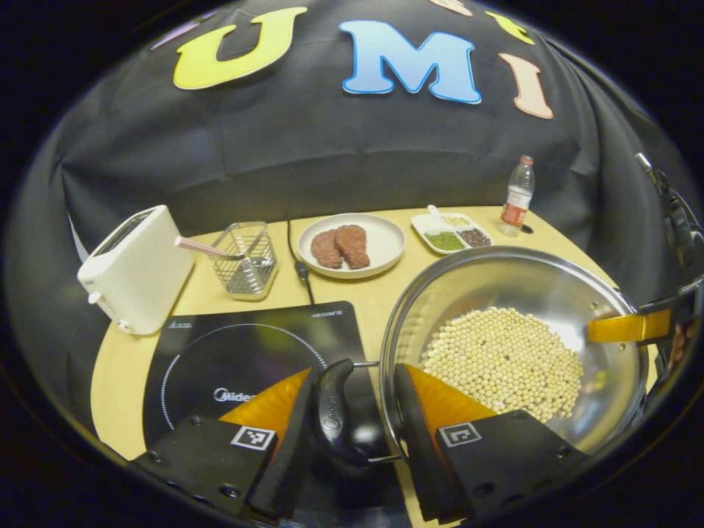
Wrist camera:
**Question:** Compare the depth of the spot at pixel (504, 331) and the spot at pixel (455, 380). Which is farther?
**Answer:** the spot at pixel (504, 331)

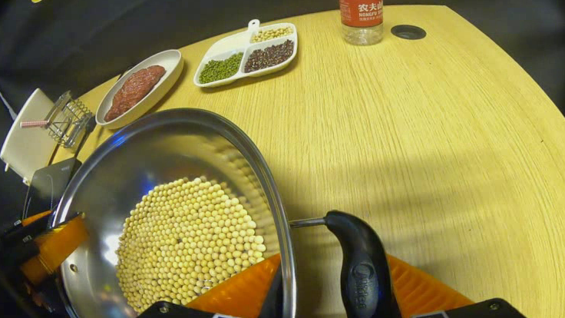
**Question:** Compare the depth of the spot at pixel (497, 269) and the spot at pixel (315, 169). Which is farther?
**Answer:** the spot at pixel (315, 169)

